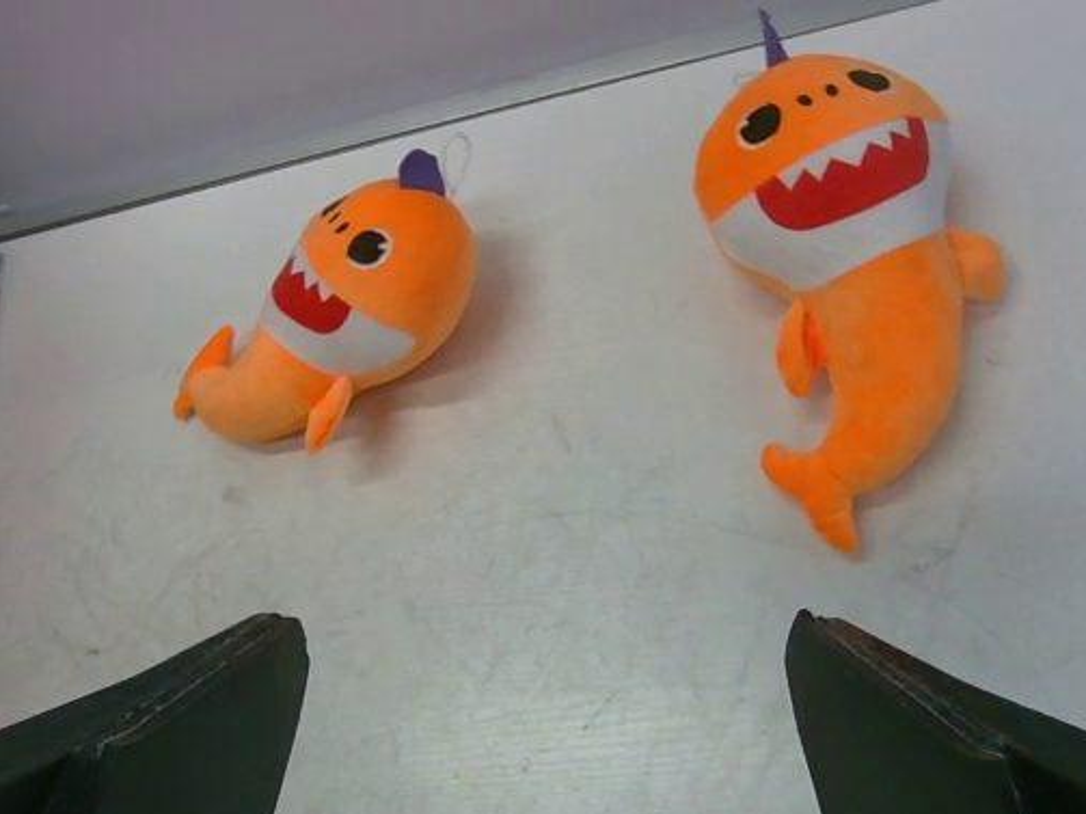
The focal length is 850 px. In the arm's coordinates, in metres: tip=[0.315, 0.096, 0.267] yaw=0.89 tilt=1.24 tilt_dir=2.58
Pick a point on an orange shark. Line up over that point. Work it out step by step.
Orange shark: pixel (370, 292)
Going straight down, the gripper lands at: (737, 749)
Error right in the image ≈ -0.158 m
Error up in the image ≈ 0.226 m
Image right, in the arm's axes = (cos(yaw), sin(yaw)) = (cos(0.89), sin(0.89)) = (0.629, 0.777)
Image up, in the arm's axes = (-sin(yaw), cos(yaw)) = (-0.777, 0.629)
Move = error right × image right + error up × image up = -0.158 × (0.629, 0.777) + 0.226 × (-0.777, 0.629) = (-0.275, 0.019) m
New position = tip + move = (0.315, 0.096) + (-0.275, 0.019) = (0.040, 0.115) m
Distance to move = √((-0.275)² + 0.019²) = 0.276 m
Already lined up (within 0.02 m)? 0.276 ≥ 0.02, so no
